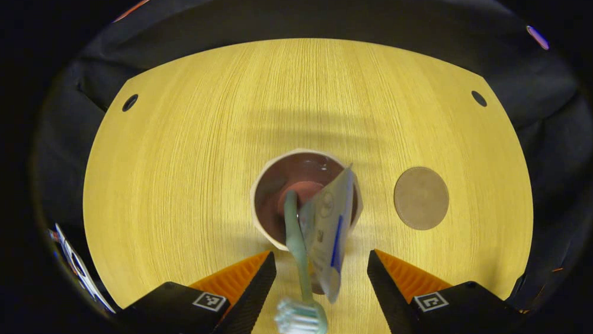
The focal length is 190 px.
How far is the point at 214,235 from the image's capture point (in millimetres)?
241

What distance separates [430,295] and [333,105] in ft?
1.003

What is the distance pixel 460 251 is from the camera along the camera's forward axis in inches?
7.95

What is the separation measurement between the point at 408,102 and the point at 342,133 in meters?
0.162

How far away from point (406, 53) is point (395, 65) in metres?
0.093

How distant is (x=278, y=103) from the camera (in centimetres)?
30.1

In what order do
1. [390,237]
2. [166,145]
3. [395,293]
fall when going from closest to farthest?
[395,293] < [390,237] < [166,145]

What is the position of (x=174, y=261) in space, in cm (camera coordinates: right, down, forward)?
(-21.1, 16.6, 22.7)

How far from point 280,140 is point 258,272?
20.8cm

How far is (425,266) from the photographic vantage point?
199mm

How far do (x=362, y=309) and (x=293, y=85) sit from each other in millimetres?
434

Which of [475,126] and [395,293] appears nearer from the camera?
[395,293]

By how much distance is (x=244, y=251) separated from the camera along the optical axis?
233 millimetres

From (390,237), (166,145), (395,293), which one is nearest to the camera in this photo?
(395,293)

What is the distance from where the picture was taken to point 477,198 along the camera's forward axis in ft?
0.762

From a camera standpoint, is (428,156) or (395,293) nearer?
(395,293)

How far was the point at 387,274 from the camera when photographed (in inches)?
3.71

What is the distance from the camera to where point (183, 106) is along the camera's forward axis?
0.316 meters

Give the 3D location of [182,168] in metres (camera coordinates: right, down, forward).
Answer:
(-0.191, -0.001, 0.274)

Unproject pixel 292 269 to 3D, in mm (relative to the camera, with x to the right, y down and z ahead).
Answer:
(-10, 156, 221)

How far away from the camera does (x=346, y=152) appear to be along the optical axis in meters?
0.267

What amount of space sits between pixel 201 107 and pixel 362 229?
35.9 centimetres
